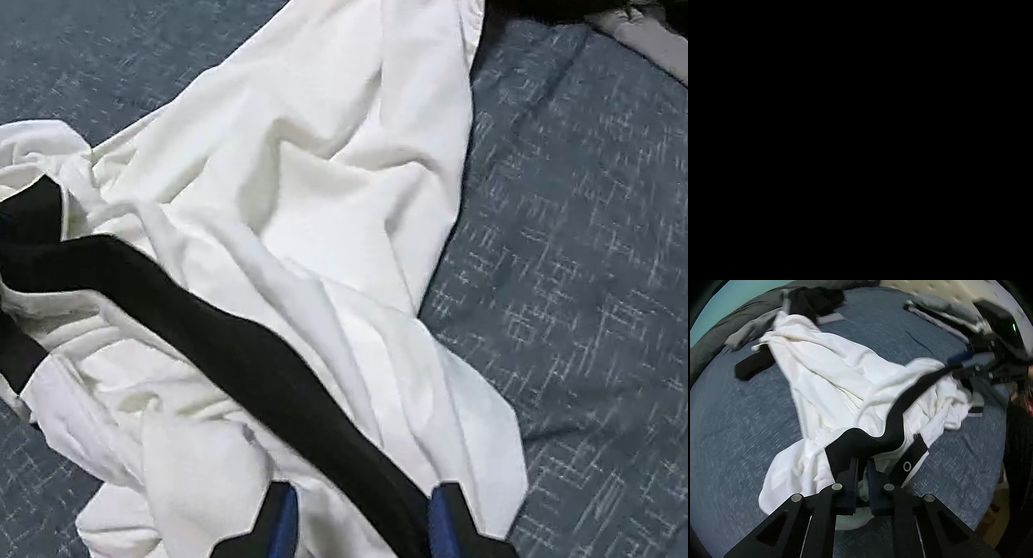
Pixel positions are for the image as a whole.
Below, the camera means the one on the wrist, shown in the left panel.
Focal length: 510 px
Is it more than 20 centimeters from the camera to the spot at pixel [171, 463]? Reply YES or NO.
NO
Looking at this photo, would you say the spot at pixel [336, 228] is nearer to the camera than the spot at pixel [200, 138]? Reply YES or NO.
YES
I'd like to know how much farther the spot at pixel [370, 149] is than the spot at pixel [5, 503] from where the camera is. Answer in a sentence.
Depth difference is 7.6 centimeters.
